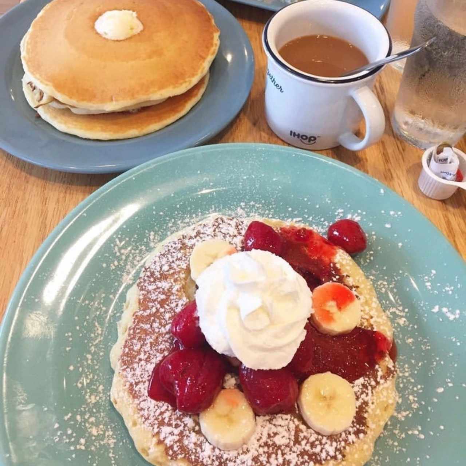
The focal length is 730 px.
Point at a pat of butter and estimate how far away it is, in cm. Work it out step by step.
Pixel: (118, 24)
Edge pixels: (93, 26), (142, 23)
Apparent span = √((142 − 93)² + (26 − 23)²) = 49 px
True span ≈ 3.3 cm
Depth = focal length × true span / apparent span = 730 × 3.3 / 49 = 49.2 cm
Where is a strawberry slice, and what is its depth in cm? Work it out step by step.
Pixel: (193, 377)
Edge pixels: (176, 407), (209, 348)
Apparent span = √((209 − 176)² + (407 − 348)²) = 68 px
True span ≈ 3.4 cm
Depth = focal length × true span / apparent span = 730 × 3.4 / 68 = 36.5 cm
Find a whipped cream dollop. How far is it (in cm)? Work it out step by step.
Pixel: (253, 308)
Edge pixels: (217, 260), (291, 358)
Apparent span = √((291 − 217)² + (358 − 260)²) = 123 px
True span ≈ 6.2 cm
Depth = focal length × true span / apparent span = 730 × 6.2 / 123 = 36.8 cm
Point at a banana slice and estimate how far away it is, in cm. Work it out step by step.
Pixel: (327, 403)
Edge pixels: (314, 374), (340, 431)
Apparent span = √((340 − 314)² + (431 − 374)²) = 63 px
True span ≈ 3.2 cm
Depth = focal length × true span / apparent span = 730 × 3.2 / 63 = 37.1 cm
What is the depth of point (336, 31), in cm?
48.1
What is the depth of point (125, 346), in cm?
40.2
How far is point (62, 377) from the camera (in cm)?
39.6
